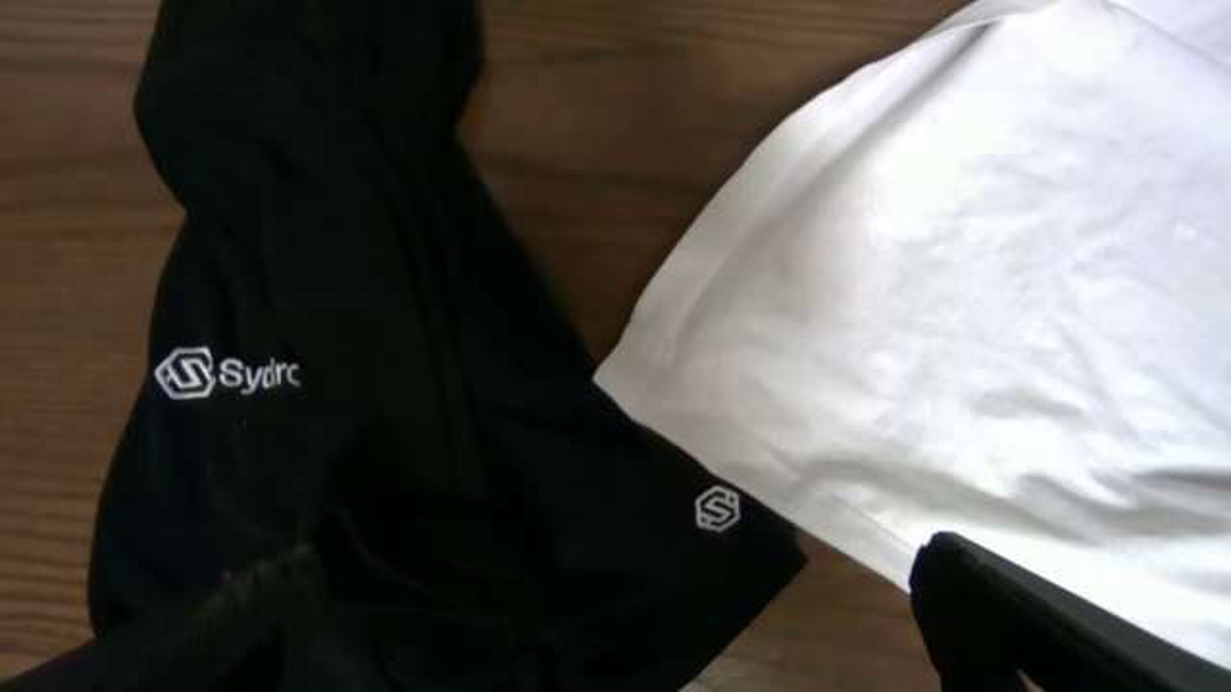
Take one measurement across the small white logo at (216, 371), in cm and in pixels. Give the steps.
True size ≈ 6.0 cm
Endpoints: (154, 376), (296, 365)
Size in pixels = sqrt((296 - 154)^2 + (376 - 365)^2) = 142 px
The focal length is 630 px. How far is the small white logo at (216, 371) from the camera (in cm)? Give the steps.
Depth = focal length * true size / size in pixels = 630 * 6.0 / 142 = 26.6 cm
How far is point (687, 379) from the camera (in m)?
0.266
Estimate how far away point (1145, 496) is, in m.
0.254
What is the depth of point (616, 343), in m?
0.270
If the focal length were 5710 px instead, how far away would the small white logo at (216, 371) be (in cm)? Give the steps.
Depth = focal length * true size / size in pixels = 5710 * 6.0 / 142 = 241.3 cm
